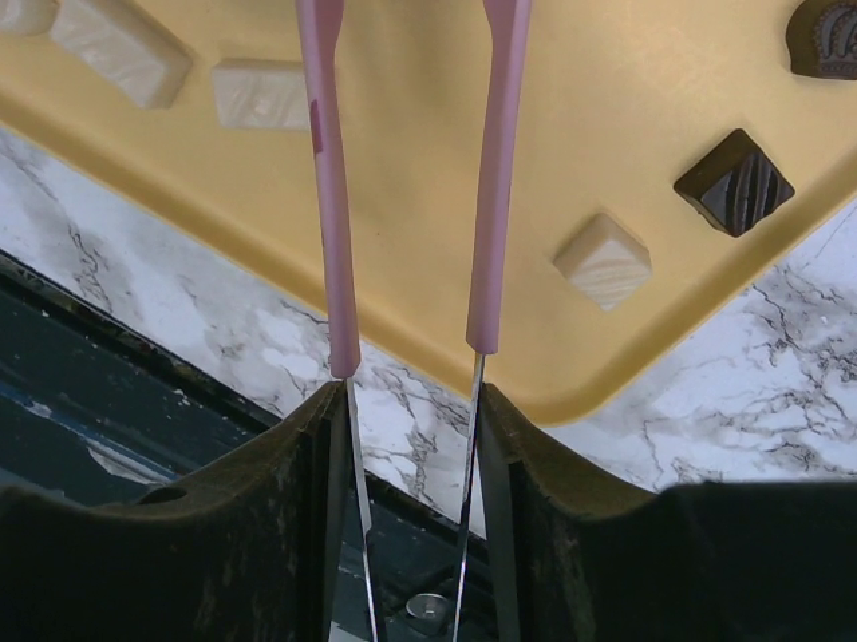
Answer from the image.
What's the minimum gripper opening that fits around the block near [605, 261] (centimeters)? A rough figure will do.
3
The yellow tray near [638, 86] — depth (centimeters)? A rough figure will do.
17
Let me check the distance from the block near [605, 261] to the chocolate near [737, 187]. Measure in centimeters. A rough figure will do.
5
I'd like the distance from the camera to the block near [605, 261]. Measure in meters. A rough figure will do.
0.19
